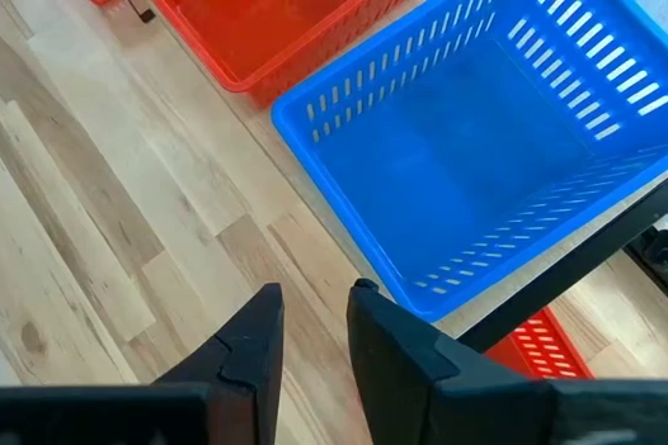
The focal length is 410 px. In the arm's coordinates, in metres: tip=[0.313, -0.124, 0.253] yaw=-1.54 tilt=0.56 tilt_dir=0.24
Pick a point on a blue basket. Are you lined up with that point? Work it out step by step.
Blue basket: at (488, 140)
Going straight down, the gripper lands at: (327, 305)
Error right in the image ≈ 0.091 m
Error up in the image ≈ 0.087 m
Image right, in the arm's axes = (cos(yaw), sin(yaw)) = (cos(-1.54), sin(-1.54)) = (0.031, -1.000)
Image up, in the arm's axes = (-sin(yaw), cos(yaw)) = (1.000, 0.031)
Move = error right * image right + error up * image up = 0.091 * (0.031, -1.000) + 0.087 * (1.000, 0.031) = (0.090, -0.088) m
Goal = tip + move = (0.313, -0.124) + (0.090, -0.088) = (0.403, -0.212) m
Length of the move = sqrt(0.090^2 + (-0.088)^2) = 0.126 m
Lined up (within 0.02 m)? 0.126 >= 0.02, so no
